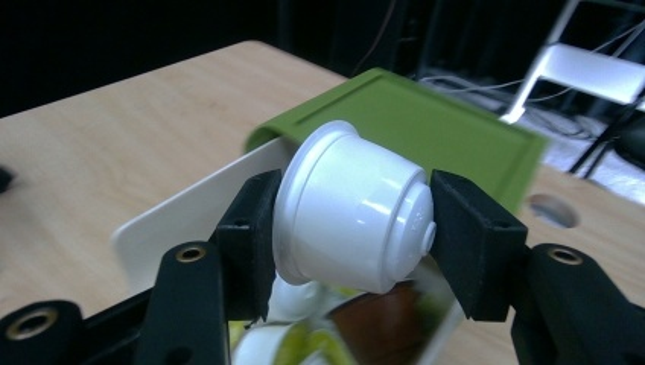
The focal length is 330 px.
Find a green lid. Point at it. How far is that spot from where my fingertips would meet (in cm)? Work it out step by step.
Where the fingertips would meet: pixel (348, 201), depth: about 11.2 cm
Green lid: pixel (426, 123), depth: about 22.0 cm
Ahead = object depth - fingertip depth = 22.0 - 11.2 = 10.8 cm
Right of the fingertips: about 6.1 cm
Down from the fingertips: about -4.5 cm
Straight-line distance = sqrt(ahead^2 + right^2 + down^2) = sqrt(10.8^2 + 6.1^2 + (-4.5)^2) = 13.2 cm
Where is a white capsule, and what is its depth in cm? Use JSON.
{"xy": [350, 207], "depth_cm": 8.5}
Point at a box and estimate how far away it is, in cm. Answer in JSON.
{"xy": [181, 213], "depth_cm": 17.5}
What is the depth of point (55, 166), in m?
0.332
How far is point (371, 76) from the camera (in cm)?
26.1
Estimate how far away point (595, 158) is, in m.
1.093
